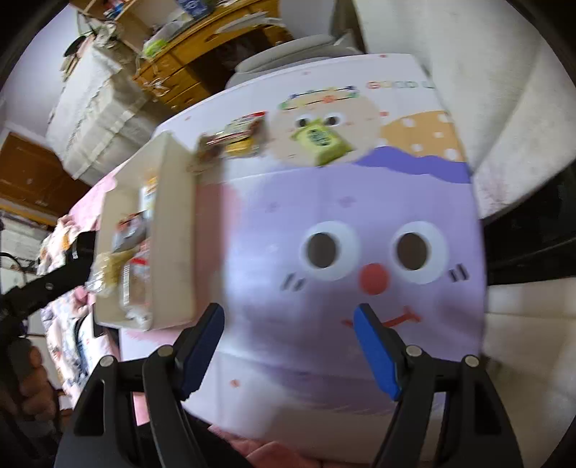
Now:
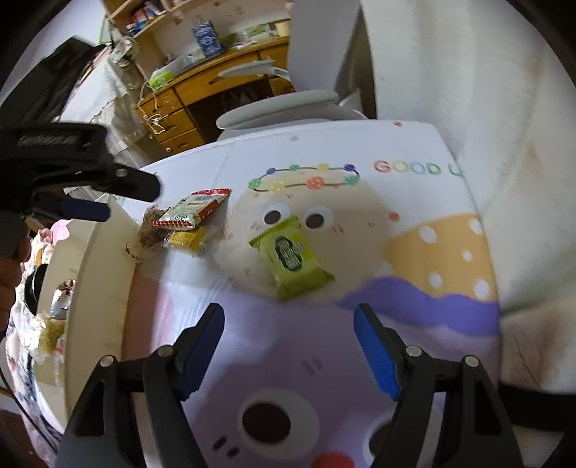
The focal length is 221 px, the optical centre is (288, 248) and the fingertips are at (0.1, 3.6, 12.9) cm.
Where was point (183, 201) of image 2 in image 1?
[230, 125]
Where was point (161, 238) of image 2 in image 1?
[216, 152]
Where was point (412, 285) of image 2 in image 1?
[401, 150]
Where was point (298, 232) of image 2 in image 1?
[322, 127]
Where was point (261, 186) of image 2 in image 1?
[288, 106]
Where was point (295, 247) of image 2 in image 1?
[323, 134]
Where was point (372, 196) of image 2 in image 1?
[369, 103]
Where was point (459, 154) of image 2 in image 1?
[430, 74]
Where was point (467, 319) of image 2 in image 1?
[443, 171]
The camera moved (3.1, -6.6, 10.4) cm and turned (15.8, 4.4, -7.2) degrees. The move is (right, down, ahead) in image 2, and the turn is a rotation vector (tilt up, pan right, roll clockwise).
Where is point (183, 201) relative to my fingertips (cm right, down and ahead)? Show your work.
Match in image 1: (230, 125)
Lens distortion: too large to triangulate
Estimated depth ≈ 25.3 cm
Right of the camera ≈ -13.4 cm
Down from the camera ≈ -6.0 cm
Offset = (right, down, depth) - fingertips = (-13.4, -6.0, 25.3) - (0.1, 3.6, 12.9) = (-13.5, -9.6, 12.4) cm
Is that point where the fingertips would close? no
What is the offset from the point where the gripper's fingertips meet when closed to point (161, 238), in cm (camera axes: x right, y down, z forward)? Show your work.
Match in image 1: (216, 152)
Lens distortion: too large to triangulate
Estimated depth ≈ 24.9 cm
Right of the camera ≈ -16.4 cm
Down from the camera ≈ -1.3 cm
Offset = (right, down, depth) - fingertips = (-16.4, -1.3, 24.9) - (0.1, 3.6, 12.9) = (-16.5, -4.9, 12.0) cm
Is that point where the fingertips would close? no
